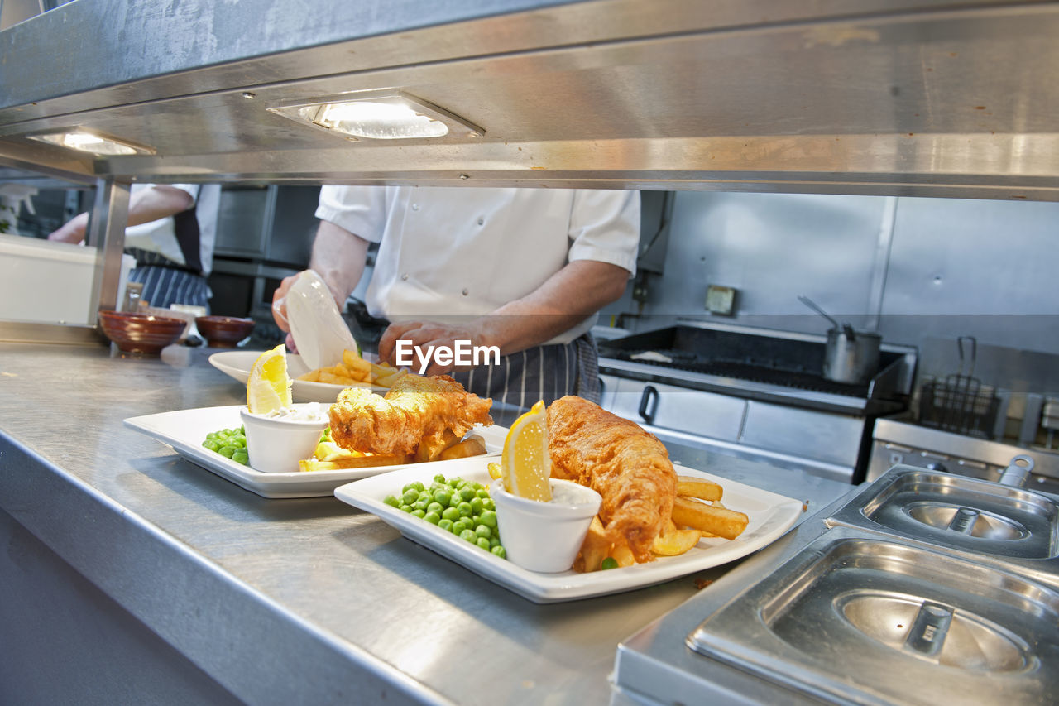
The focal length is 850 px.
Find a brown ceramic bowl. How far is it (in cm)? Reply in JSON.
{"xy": [141, 331], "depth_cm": 135.1}
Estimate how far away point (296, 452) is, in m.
0.707
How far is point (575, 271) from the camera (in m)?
1.343
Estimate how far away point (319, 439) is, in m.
0.739
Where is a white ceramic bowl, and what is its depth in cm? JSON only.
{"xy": [544, 525], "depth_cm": 54.8}
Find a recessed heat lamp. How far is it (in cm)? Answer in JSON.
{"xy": [378, 116], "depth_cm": 76.9}
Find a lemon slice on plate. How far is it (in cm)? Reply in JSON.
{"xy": [528, 456], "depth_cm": 58.3}
